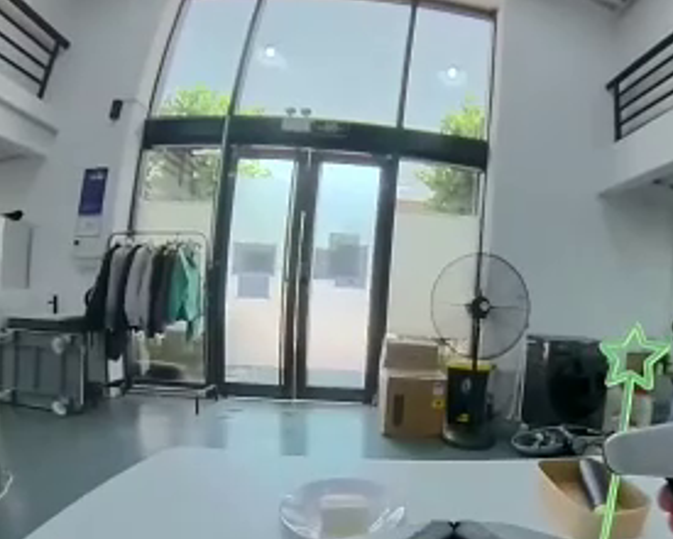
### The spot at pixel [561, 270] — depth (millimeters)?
I'd estimate 3359 millimeters.

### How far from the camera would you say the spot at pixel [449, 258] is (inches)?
Around 146.5 inches.

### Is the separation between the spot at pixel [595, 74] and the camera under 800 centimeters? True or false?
true

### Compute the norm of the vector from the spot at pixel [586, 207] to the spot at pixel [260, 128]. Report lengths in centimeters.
About 351.1 centimeters.

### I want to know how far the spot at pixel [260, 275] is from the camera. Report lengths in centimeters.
That's 384.4 centimeters.

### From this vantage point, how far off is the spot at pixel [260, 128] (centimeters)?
Somewhere near 391.3 centimeters.

